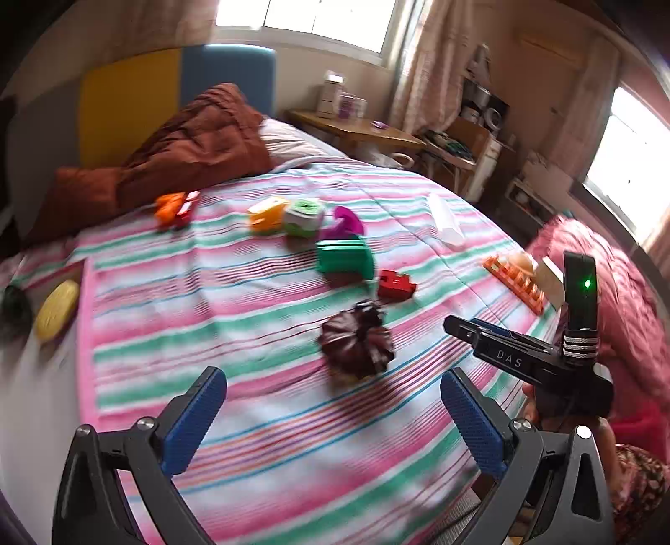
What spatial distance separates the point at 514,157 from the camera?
6.205 feet

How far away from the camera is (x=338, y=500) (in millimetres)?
134

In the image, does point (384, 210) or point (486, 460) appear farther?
point (384, 210)

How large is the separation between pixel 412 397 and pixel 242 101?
2.235 feet

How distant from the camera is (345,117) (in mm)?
1101

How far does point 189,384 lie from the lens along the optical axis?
0.172 metres

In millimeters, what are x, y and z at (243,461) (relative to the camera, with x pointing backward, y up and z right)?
(-142, -116, -61)

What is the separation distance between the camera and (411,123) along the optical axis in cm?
131.8

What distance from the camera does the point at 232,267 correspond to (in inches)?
10.86

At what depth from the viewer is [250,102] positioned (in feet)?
2.382

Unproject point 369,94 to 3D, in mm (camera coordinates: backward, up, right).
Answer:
(-1242, 1242, 232)

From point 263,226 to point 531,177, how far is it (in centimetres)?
286.5

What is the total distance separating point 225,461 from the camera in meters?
0.138

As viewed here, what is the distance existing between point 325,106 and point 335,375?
1162 millimetres

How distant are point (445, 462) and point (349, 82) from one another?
5.484ft

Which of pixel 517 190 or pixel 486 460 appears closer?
pixel 486 460

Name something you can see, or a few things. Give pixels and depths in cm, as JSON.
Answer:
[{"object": "striped bedspread", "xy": [260, 377], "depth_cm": 19.3}, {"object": "orange-red toy", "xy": [173, 207], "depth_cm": 30.0}, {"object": "brown quilt", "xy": [188, 146], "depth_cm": 35.6}]

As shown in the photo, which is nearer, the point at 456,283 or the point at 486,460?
the point at 486,460
